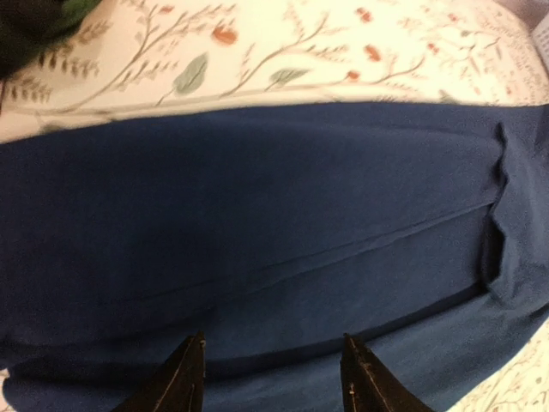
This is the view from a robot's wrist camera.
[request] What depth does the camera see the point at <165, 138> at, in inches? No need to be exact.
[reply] About 5 inches
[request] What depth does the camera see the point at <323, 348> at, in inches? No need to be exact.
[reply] About 5 inches
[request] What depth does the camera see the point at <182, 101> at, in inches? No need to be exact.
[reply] About 6 inches
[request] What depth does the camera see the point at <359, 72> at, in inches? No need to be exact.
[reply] About 7 inches
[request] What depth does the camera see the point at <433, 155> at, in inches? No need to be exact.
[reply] About 7 inches
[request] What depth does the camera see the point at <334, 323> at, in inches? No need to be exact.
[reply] About 6 inches
